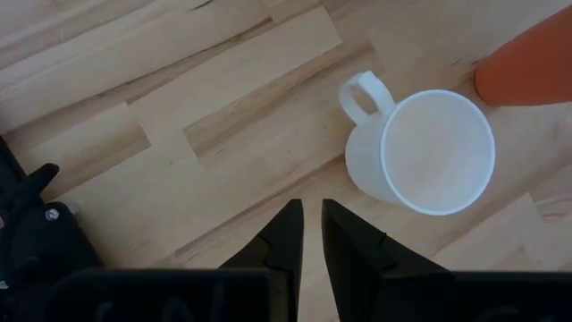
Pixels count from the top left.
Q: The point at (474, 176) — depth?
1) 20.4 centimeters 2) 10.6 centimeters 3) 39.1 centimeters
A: 1) 20.4 centimeters
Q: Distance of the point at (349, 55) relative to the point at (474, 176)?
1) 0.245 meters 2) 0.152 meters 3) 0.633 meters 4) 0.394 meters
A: 2) 0.152 meters
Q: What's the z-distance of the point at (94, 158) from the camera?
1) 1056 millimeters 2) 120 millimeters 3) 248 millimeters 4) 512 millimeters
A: 3) 248 millimeters
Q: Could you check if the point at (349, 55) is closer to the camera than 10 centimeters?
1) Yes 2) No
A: 2) No
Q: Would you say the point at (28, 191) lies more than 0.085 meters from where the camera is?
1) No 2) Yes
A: 2) Yes
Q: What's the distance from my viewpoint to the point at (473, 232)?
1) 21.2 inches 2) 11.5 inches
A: 2) 11.5 inches
